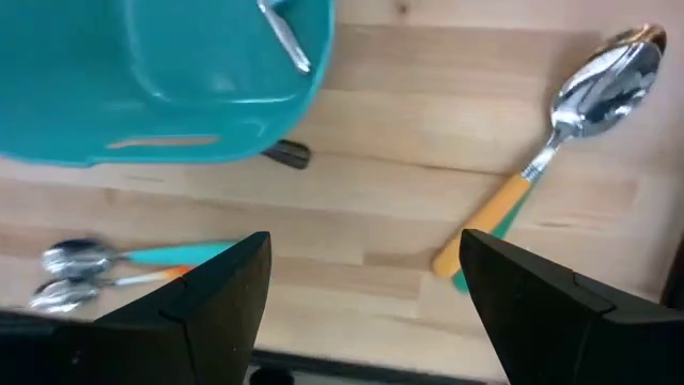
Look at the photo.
Q1. Of the two, the spot at pixel (115, 136) and the spot at pixel (514, 91), which one is farther back? Tell me briefly.
A1. It's the spot at pixel (514, 91).

Q2. Distance of the spot at pixel (231, 107) relative to the spot at pixel (308, 275)? Tell me briefly.
A2. Approximately 15 cm.

Q3. What's the camera depth reading for the spot at pixel (231, 107)? Tell me briefly.
A3. Around 26 cm.

Q4. Does the spot at pixel (271, 290) appear deeper in the image than the spot at pixel (584, 257)? Answer yes or no.
A4. Yes.

Q5. Estimate the true distance between the spot at pixel (584, 257) and the spot at pixel (271, 290). Tell me briefly.
A5. Just about 25 cm.

